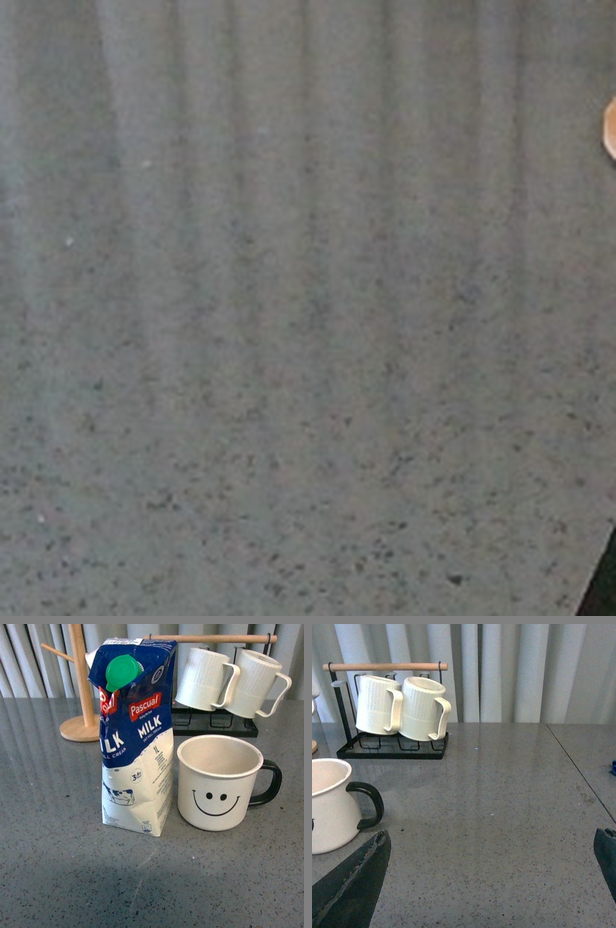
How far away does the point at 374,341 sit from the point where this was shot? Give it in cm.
roughly 40.9 cm

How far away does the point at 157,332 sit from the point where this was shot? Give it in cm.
roughly 42.3 cm

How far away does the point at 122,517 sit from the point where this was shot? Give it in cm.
roughly 34.0 cm

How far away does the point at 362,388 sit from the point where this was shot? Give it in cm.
roughly 38.4 cm

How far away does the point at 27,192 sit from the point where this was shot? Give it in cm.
roughly 53.1 cm

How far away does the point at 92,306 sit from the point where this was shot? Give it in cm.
roughly 44.2 cm

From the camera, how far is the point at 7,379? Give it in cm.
roughly 40.4 cm

